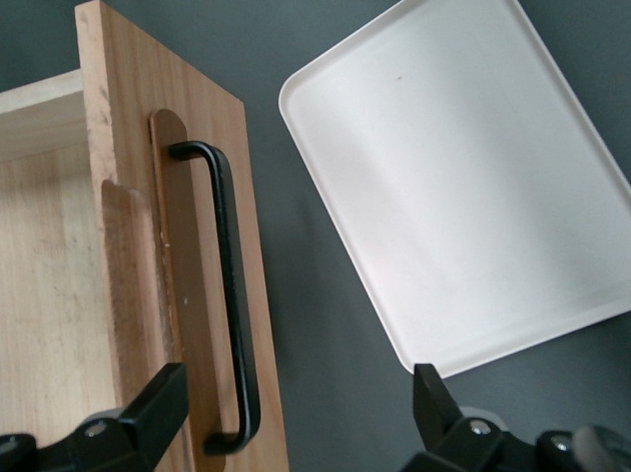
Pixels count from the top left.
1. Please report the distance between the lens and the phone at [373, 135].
I can't spot any phone.
2. please estimate depth for the pale tray at [466, 198]
16 inches
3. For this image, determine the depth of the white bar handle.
There isn't a white bar handle in this view.
